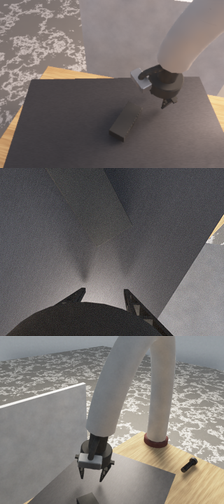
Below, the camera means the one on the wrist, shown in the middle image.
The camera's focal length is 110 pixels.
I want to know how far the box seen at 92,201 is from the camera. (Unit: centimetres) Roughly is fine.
approximately 10 cm
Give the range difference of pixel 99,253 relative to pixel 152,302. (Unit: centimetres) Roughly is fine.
approximately -3 cm
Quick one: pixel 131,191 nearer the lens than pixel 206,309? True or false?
true
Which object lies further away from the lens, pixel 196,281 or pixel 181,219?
pixel 196,281
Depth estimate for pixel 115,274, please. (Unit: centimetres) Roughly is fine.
approximately 14 cm
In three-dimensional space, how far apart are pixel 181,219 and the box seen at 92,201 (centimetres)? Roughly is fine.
approximately 11 cm
